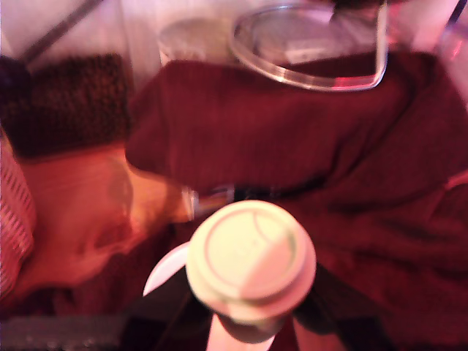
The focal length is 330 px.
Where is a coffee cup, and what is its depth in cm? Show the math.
Position in the image: (252, 262)
Edges: (209, 218), (293, 310)
Span in the image = √((293 − 209)² + (310 − 218)²) = 125 px
Actual span ≈ 3.3 cm
Distance = focal length × actual span / span in the image = 330 × 3.3 / 125 = 8.7 cm
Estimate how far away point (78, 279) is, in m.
0.29
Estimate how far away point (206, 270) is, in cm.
8.3
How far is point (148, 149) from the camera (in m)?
0.28
